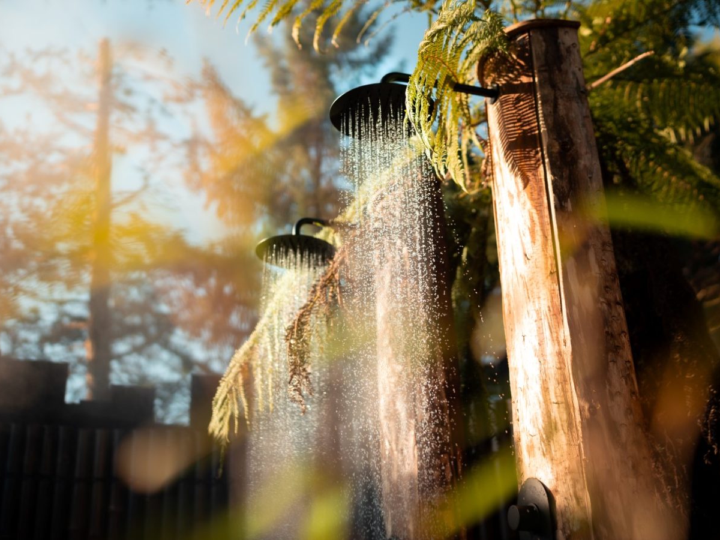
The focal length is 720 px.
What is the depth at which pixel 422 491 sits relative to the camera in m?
2.42

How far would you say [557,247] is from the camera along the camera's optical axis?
180cm

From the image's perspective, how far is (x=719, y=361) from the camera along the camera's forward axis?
8.50ft

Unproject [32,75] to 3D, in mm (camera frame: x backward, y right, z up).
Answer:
(-11057, -4966, 2957)

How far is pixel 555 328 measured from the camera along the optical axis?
5.71 feet

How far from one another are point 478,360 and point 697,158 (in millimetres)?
5706

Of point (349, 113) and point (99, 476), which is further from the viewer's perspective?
point (99, 476)

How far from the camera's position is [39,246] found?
10397 mm

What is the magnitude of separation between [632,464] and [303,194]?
9736 mm

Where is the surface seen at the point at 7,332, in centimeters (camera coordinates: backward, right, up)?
(-1151, -556, -98)

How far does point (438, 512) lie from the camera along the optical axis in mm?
2402

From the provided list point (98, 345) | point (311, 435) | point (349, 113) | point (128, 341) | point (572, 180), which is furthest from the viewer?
point (128, 341)

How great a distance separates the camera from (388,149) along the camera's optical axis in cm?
279

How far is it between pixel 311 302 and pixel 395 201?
2.26 feet

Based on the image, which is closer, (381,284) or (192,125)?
(381,284)

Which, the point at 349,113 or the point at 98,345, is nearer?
the point at 349,113

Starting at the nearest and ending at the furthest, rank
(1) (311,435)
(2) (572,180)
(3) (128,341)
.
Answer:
(2) (572,180)
(1) (311,435)
(3) (128,341)

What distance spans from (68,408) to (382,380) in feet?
15.3

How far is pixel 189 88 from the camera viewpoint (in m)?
11.3

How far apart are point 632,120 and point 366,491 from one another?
402 centimetres

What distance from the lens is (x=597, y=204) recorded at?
1.87m

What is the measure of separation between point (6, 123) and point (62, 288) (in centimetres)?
254

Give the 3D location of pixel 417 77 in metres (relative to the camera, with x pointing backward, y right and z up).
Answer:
(-1.90, 0.15, 0.51)
